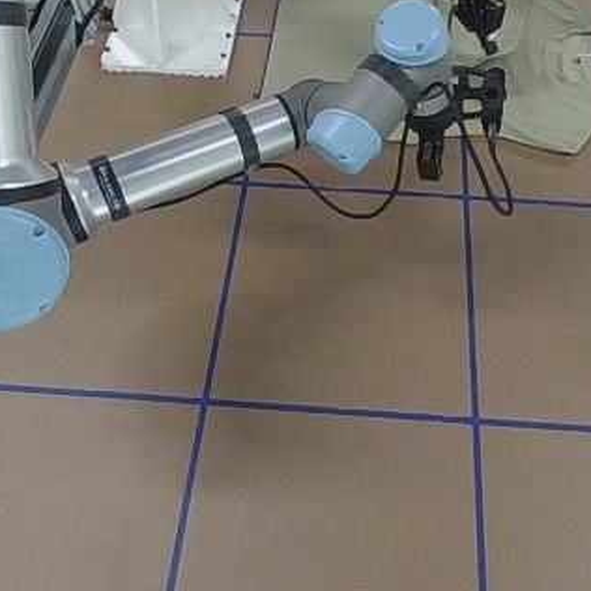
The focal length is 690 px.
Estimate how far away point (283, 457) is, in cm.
97.5
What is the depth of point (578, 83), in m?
1.392
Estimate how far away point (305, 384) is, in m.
1.038
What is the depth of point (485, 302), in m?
1.115
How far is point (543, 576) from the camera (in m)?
0.889
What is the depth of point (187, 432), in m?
0.997
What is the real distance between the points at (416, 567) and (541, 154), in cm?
75.0
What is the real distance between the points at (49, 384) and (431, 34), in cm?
75.8
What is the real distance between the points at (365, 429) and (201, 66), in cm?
79.8
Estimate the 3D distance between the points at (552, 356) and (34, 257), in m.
0.778
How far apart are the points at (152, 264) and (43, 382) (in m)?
0.243
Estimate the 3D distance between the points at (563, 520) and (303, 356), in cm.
42.6
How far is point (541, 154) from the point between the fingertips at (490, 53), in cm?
21.6
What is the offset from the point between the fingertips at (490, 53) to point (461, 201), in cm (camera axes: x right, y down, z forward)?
-5.4, 26.4, -0.4
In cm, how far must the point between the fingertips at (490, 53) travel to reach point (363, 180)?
32.1
